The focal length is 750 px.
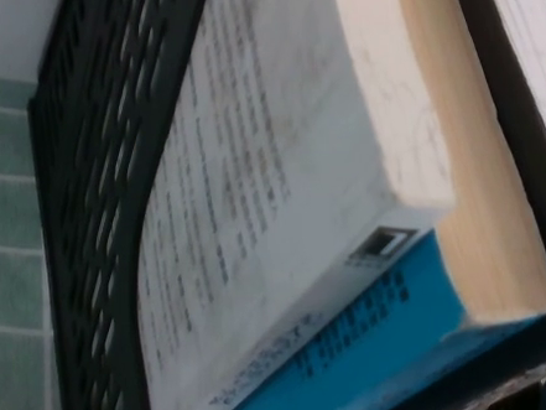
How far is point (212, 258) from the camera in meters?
0.192

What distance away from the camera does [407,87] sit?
0.128m

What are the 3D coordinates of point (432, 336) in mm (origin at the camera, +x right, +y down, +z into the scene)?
(27, 22, 126)

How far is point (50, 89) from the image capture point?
397 millimetres

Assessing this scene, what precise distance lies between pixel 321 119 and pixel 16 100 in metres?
0.329

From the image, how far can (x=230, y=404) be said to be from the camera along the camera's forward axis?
198 millimetres

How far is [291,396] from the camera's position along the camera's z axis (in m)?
0.175

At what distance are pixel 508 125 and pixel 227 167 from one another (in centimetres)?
7.1

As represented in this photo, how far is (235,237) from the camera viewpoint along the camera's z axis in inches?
6.95

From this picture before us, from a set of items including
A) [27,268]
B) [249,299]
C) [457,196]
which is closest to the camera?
[457,196]

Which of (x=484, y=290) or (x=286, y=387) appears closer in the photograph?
(x=484, y=290)

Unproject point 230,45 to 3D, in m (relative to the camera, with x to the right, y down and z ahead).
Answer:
(-0.010, -0.038, 0.185)

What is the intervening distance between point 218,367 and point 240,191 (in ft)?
0.146

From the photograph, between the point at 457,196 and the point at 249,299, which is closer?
the point at 457,196

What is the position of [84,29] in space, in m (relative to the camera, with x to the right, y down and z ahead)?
(-0.080, -0.075, 0.331)

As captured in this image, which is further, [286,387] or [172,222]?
[172,222]

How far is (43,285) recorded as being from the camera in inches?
14.80

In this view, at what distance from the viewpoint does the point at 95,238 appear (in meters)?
0.311

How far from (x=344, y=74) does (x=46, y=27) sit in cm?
30.3

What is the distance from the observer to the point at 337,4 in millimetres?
135

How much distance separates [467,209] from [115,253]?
7.12 inches

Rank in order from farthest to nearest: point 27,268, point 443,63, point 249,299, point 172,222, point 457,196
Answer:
1. point 27,268
2. point 172,222
3. point 249,299
4. point 443,63
5. point 457,196

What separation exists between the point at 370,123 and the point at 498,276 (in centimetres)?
3.3
